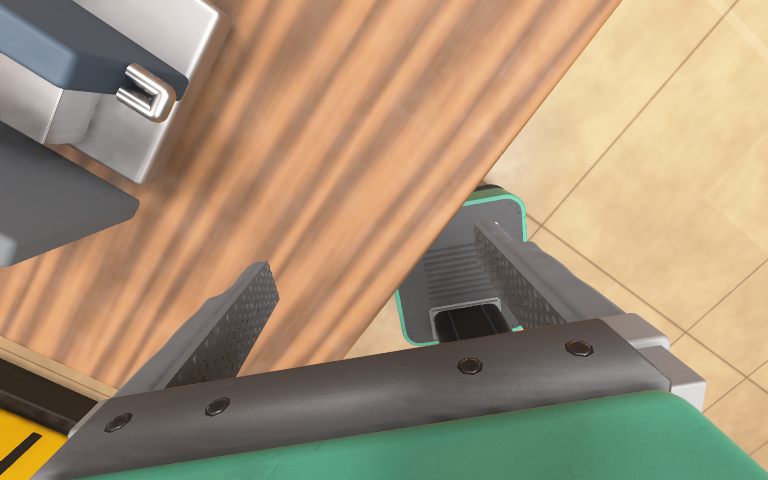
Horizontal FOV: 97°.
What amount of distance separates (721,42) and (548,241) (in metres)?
0.87

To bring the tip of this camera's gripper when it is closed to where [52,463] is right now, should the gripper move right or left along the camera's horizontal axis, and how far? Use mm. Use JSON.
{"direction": "left", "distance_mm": 54}

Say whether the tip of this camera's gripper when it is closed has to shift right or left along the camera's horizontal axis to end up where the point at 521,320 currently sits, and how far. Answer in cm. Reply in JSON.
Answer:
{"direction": "right", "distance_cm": 5.7}

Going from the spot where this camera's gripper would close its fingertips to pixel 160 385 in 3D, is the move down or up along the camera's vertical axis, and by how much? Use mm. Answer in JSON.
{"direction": "down", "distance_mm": 29}

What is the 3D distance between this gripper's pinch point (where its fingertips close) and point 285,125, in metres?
0.32

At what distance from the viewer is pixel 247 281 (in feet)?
0.53

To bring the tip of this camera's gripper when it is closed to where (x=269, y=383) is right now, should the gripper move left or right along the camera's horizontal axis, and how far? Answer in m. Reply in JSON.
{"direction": "left", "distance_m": 0.018}

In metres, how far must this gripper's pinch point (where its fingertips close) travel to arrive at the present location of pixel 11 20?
0.29

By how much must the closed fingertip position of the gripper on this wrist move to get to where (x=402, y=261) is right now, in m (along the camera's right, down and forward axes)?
(0.033, 0.019, 0.315)

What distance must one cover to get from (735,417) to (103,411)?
261.4 cm

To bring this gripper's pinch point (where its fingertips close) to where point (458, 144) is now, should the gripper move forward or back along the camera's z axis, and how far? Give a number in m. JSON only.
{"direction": "forward", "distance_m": 0.262}

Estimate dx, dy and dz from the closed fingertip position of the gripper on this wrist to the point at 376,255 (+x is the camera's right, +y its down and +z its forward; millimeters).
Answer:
(-5, 10, 311)

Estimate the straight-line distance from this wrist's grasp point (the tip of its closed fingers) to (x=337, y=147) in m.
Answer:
0.30

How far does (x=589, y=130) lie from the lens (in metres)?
1.26

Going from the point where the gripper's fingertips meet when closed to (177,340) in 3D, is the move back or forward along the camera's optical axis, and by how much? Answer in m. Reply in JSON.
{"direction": "back", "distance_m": 0.067}

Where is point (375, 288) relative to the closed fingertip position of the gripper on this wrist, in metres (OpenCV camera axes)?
(-0.007, 0.061, 0.328)

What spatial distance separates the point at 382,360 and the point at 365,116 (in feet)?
1.33

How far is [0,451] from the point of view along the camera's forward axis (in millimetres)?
1354

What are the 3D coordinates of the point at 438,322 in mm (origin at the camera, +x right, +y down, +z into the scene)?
(183, 277, 1145)

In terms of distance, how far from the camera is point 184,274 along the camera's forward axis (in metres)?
0.50
